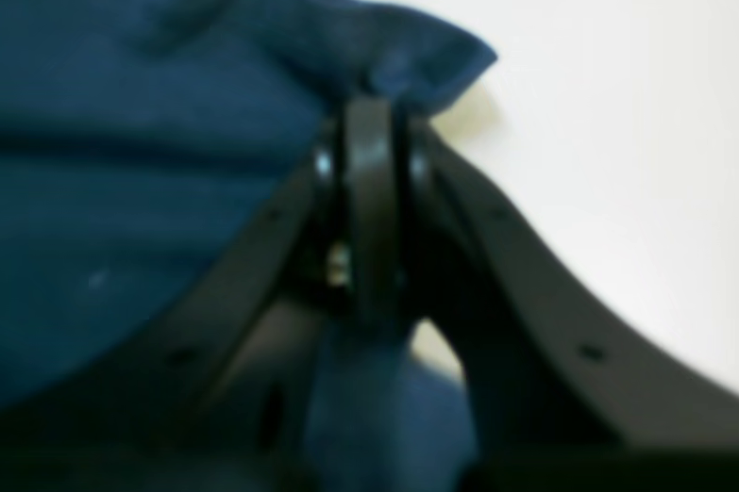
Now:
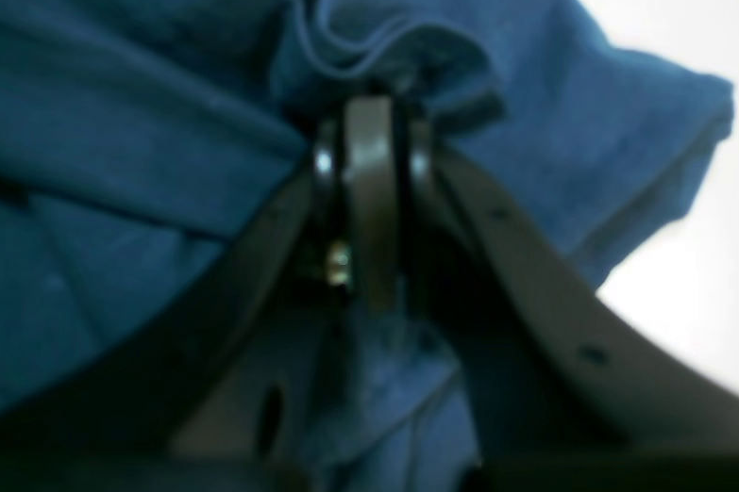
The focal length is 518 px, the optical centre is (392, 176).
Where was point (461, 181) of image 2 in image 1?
on the gripper
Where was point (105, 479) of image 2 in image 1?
on the gripper
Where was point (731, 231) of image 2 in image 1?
hidden
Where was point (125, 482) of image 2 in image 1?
on the gripper
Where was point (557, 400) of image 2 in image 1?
on the gripper
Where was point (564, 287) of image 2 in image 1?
on the gripper
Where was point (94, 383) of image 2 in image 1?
on the gripper
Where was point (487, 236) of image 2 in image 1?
on the gripper
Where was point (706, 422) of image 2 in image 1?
on the gripper
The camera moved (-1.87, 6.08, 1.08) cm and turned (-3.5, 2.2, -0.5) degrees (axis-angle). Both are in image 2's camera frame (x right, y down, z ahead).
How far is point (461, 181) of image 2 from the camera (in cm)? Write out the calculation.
In image 1: it moves with the camera, so can't triangulate
Depth by eye: about 9.0 cm
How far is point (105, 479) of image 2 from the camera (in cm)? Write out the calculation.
In image 1: it moves with the camera, so can't triangulate
Depth by eye: about 3.5 cm
